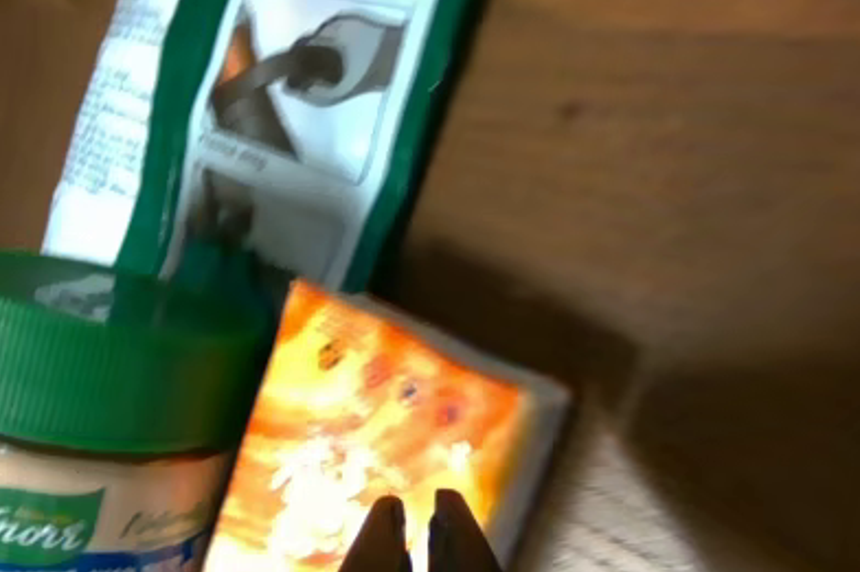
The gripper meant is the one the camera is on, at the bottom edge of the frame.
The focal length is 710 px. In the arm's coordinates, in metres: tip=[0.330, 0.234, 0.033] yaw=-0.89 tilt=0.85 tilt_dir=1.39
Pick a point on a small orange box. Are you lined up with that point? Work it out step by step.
Small orange box: pixel (371, 463)
Going straight down, the gripper lands at: (547, 523)
Error right in the picture ≈ -0.018 m
Error up in the picture ≈ 0.012 m
Picture right, in the arm's axes = (cos(yaw), sin(yaw)) = (cos(-0.89), sin(-0.89)) = (0.629, -0.777)
Picture up, in the arm's axes = (-sin(yaw), cos(yaw)) = (0.777, 0.629)
Move = error right · picture right + error up · picture up = -0.018 · (0.629, -0.777) + 0.012 · (0.777, 0.629) = (-0.002, 0.022) m
Target = tip + move = (0.330, 0.234) + (-0.002, 0.022) = (0.328, 0.256) m
Length of the move = √((-0.002)² + 0.022²) = 0.022 m
Lined up (within 0.02 m)? 0.022 ≥ 0.02, so no
